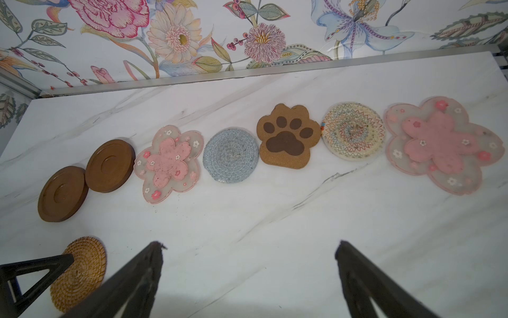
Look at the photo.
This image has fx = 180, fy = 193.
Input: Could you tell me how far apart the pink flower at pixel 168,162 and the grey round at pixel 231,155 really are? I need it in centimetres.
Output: 13.1 centimetres
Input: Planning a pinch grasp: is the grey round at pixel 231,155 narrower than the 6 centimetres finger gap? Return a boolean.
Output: False
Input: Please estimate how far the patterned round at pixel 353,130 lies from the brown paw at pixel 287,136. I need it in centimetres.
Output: 11.4 centimetres
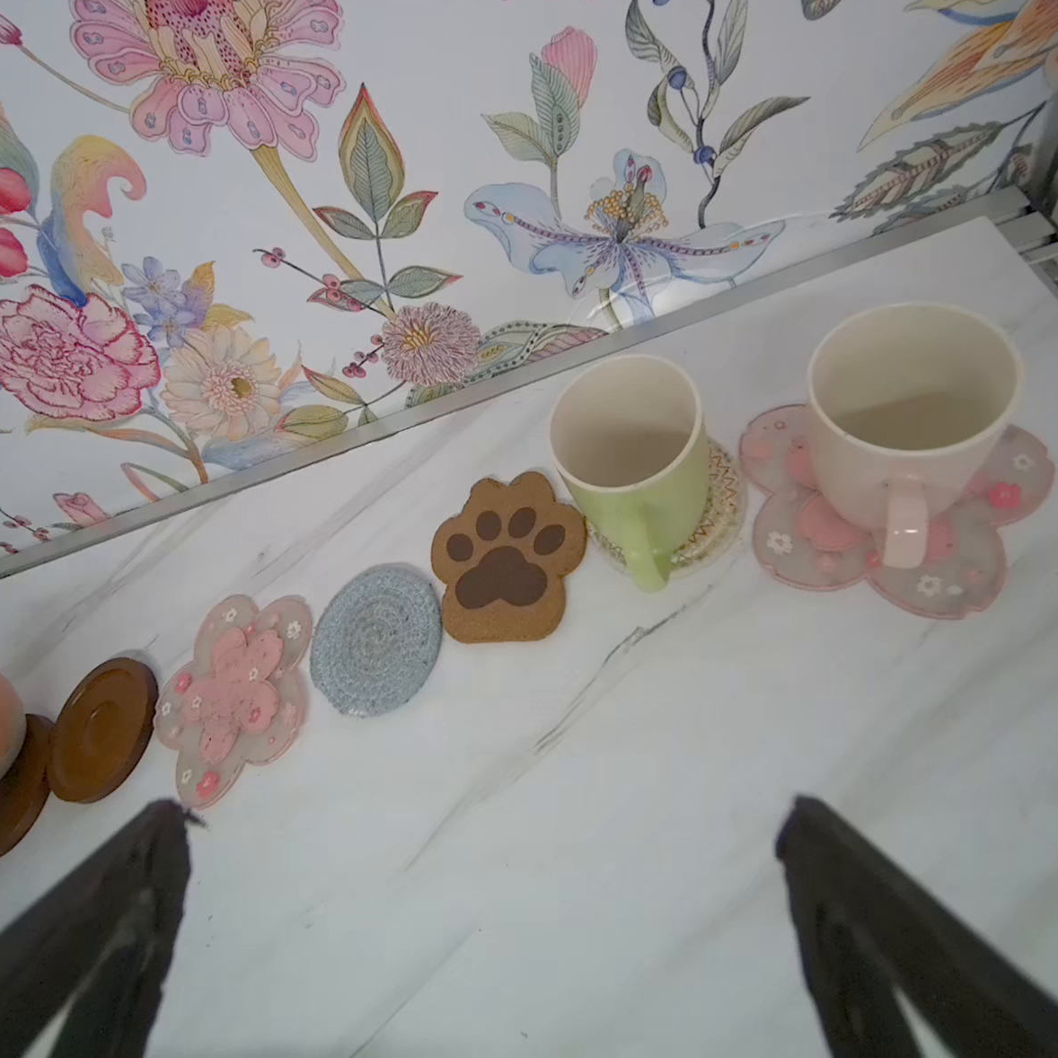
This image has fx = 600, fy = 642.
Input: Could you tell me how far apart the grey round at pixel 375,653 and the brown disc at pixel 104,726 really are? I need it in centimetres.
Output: 26.1 centimetres
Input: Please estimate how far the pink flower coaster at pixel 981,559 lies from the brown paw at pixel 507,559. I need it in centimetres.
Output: 26.8 centimetres
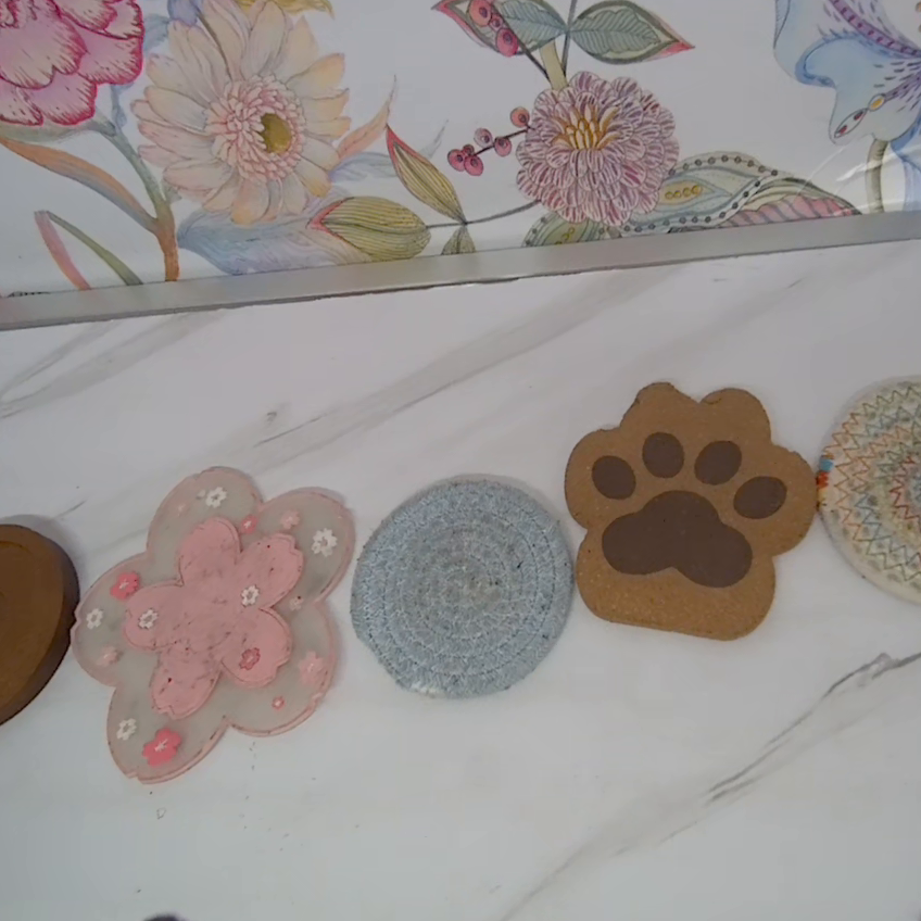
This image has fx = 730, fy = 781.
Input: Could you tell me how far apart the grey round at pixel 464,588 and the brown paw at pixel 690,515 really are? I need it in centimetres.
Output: 11.2 centimetres
